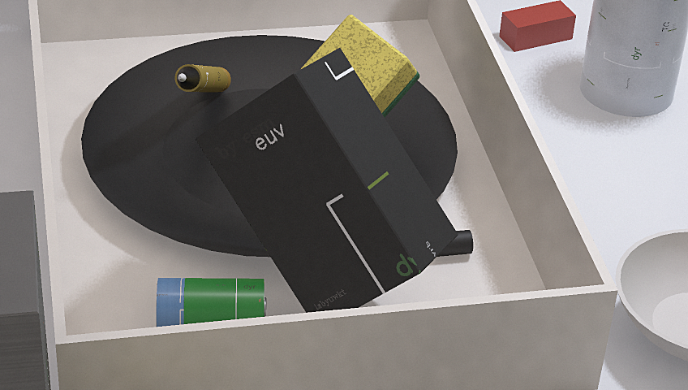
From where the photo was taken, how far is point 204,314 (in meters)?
0.905

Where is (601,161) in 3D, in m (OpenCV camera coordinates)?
(0.174, -0.023, 1.084)

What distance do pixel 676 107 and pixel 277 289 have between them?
0.350 m

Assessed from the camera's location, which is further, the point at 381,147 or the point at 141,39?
the point at 141,39

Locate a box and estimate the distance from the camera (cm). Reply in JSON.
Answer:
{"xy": [328, 188], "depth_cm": 87.7}

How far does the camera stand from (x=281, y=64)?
1134mm

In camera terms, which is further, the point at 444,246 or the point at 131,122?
the point at 131,122

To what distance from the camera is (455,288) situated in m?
0.969

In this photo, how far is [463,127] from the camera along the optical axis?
1103 mm

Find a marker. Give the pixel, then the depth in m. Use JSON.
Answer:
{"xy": [202, 79], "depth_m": 1.018}

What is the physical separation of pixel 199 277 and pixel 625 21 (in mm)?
345

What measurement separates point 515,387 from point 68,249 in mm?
287

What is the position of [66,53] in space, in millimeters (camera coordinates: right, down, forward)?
(-199, -102, 1150)

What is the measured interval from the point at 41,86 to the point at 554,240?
32.8 centimetres

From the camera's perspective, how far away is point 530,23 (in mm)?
1180

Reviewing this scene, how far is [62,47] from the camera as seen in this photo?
115.6 centimetres

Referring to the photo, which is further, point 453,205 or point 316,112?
point 453,205

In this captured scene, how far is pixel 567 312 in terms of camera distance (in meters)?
0.868

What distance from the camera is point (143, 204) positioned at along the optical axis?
3.275 ft
